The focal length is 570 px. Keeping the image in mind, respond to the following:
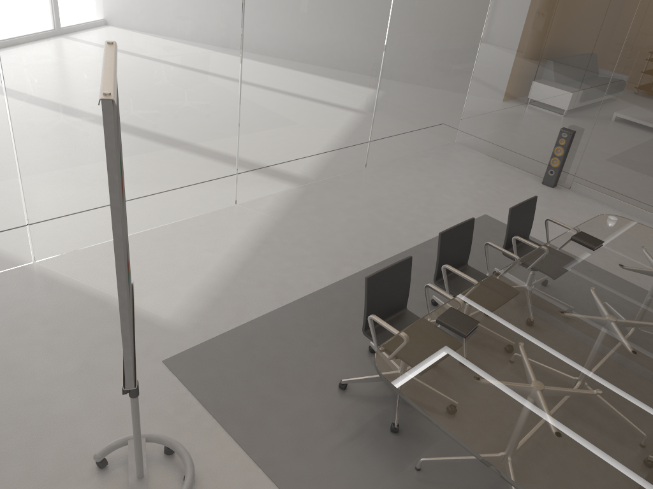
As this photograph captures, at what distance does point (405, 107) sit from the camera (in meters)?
6.75

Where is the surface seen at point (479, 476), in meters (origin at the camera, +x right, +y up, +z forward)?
(0.85, -1.28, 3.12)

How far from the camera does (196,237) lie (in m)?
4.92

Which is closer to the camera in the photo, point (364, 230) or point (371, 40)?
point (364, 230)

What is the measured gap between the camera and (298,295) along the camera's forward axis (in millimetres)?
4379

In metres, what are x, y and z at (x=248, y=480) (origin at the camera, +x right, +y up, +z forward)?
(-0.41, -1.23, 2.94)

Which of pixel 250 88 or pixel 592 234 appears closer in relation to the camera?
pixel 592 234

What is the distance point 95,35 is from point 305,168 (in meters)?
2.58

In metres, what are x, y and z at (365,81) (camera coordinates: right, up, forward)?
(0.41, 1.74, 6.03)

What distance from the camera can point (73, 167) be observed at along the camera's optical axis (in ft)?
13.8

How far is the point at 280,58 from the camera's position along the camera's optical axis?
5.11m

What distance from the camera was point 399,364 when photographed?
2.76m

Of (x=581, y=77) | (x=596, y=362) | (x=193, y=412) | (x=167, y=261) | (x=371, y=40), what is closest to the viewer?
(x=596, y=362)

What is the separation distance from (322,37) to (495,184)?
9.12ft

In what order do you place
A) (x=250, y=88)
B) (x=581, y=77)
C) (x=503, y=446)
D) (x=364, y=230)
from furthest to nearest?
(x=581, y=77)
(x=364, y=230)
(x=250, y=88)
(x=503, y=446)

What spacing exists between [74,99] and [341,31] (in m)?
2.64

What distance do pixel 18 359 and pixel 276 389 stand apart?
5.23ft

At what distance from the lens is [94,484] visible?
2.81 meters

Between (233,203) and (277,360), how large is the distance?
2.20m

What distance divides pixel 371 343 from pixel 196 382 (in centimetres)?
119

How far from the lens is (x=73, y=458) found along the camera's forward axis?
115 inches

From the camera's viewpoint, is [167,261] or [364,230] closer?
[167,261]

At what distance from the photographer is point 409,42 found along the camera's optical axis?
6.25 meters
